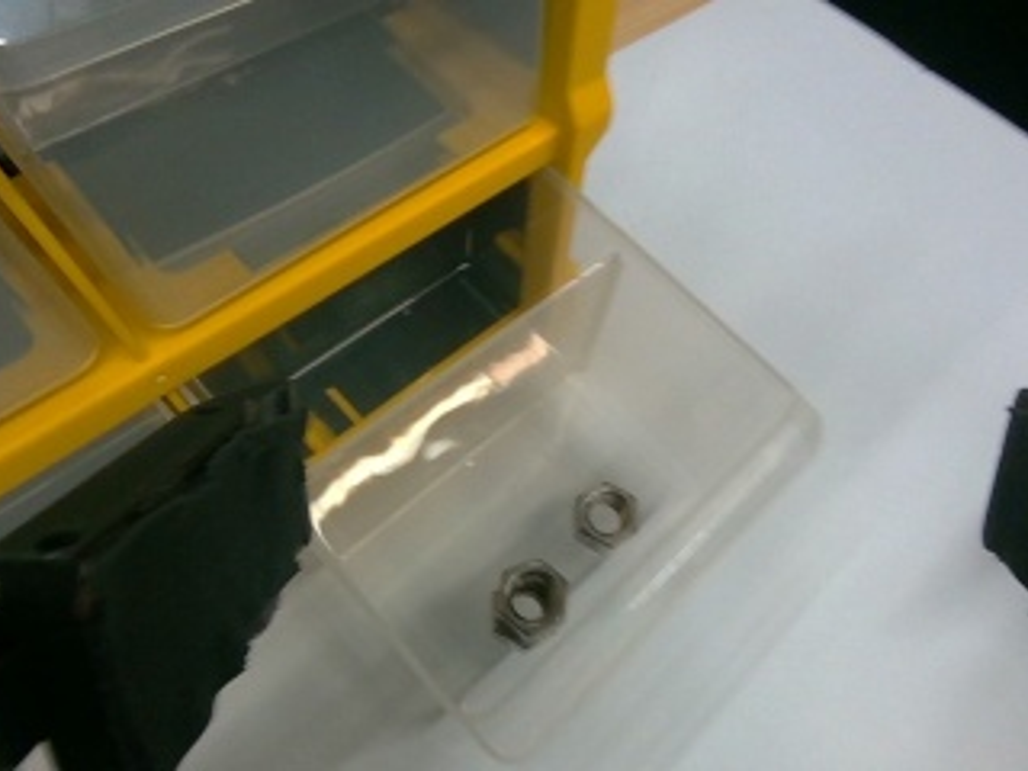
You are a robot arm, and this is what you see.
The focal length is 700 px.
> Check whether the width of the small silver hexagonal steel nut at x=531, y=589 is under 50 millimetres. (yes/no)
Yes.
> Compute the depth of the small silver hexagonal steel nut at x=531, y=589 in camera coordinates.
227 millimetres.
